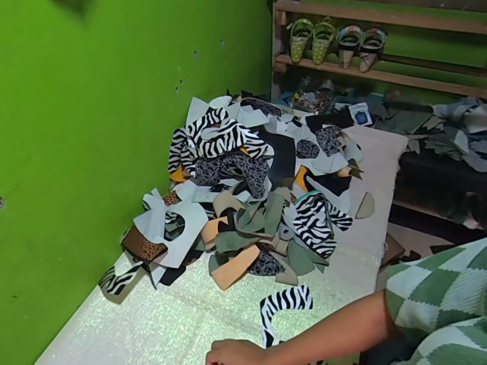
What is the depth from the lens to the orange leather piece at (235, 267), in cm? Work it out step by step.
Opposite edges: (214, 281), (259, 250)
Actual span parallel to the image plane ≈ 13.2 cm
Apparent span = √((259 - 214)² + (281 - 250)²) = 55 px
Focal length ≈ 280 px
Depth = focal length · actual span / apparent span = 280 · 13.2 / 55 = 67.2 cm
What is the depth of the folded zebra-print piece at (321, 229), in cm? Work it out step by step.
Opposite edges: (295, 208), (336, 242)
Actual span parallel to the image plane ≈ 14.4 cm
Apparent span = √((336 - 295)² + (242 - 208)²) = 53 px
Depth = focal length · actual span / apparent span = 280 · 14.4 / 53 = 76.1 cm
